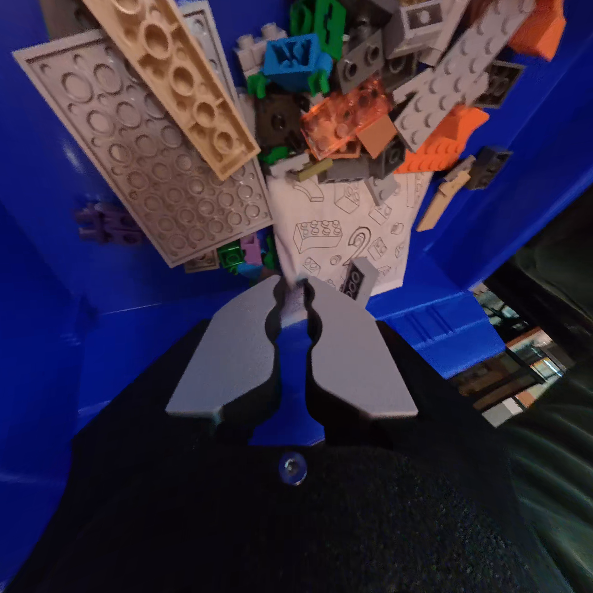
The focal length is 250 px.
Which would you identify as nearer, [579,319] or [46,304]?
[46,304]

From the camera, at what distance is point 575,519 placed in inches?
7.54

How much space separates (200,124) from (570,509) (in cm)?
34.7

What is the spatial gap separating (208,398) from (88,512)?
28mm

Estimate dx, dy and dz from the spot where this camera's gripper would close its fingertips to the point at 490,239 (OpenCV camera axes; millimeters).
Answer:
(148, -34, 45)

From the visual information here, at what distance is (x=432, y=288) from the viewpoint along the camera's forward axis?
0.211 m

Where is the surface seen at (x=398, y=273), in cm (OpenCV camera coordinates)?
(7.5, -1.7, 18.2)

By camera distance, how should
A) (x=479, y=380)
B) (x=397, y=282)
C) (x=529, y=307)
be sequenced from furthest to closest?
(x=479, y=380)
(x=529, y=307)
(x=397, y=282)

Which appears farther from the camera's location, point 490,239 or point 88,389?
point 490,239

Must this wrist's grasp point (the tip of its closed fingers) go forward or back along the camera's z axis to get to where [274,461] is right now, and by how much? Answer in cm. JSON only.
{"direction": "back", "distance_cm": 9.4}

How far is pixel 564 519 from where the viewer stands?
0.192 m

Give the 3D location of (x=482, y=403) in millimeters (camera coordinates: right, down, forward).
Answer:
(1203, 691, 1612)

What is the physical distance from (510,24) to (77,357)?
0.223 m

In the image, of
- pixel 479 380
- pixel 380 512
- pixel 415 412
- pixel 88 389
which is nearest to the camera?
pixel 380 512

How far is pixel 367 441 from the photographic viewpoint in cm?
5.9

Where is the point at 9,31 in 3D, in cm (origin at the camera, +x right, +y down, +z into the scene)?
(-6.9, -6.4, 6.0)

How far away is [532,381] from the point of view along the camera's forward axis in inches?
55.27

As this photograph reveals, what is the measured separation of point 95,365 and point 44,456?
41 millimetres

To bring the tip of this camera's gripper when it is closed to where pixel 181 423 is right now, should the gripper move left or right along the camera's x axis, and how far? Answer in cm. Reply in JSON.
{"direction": "left", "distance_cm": 2.7}

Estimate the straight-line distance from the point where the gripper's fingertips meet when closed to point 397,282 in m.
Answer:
0.089

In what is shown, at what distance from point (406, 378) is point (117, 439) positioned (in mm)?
75

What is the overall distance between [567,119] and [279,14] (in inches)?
6.79

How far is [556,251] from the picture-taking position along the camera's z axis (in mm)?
358

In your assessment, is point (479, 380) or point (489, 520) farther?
point (479, 380)

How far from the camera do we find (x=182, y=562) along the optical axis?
3.8 centimetres

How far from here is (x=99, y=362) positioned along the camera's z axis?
0.399ft

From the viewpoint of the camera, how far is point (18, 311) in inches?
3.31
